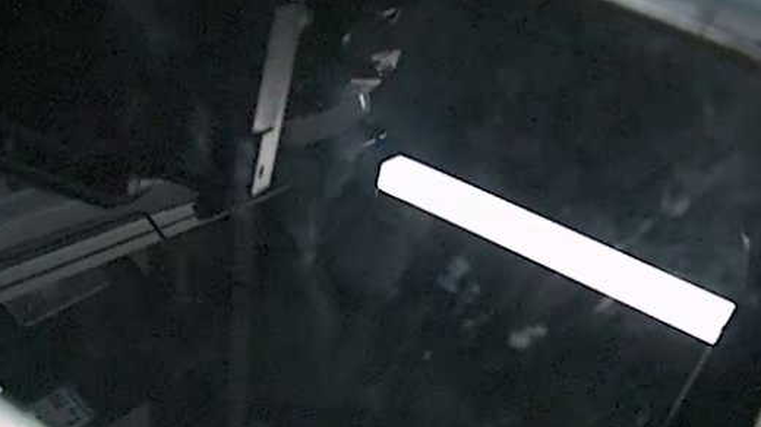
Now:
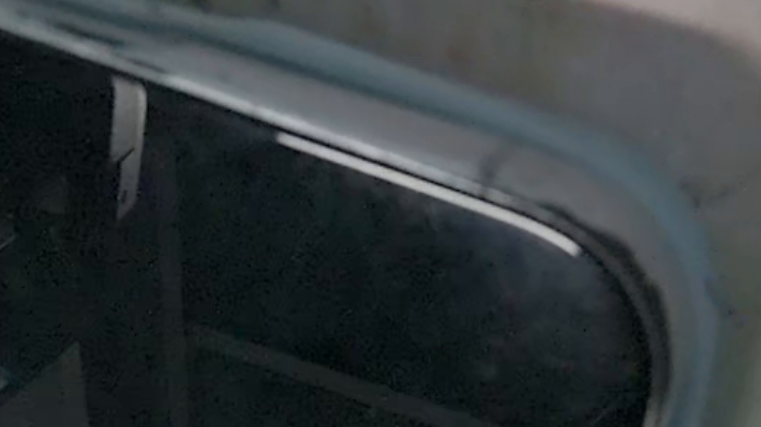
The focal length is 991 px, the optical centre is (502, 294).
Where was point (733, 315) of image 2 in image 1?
out of view
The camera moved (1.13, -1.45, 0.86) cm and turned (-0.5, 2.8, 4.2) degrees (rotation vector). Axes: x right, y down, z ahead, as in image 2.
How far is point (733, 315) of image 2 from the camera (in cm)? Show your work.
In image 1: out of view, so can't triangulate
Depth by eye ~ 8.2 cm
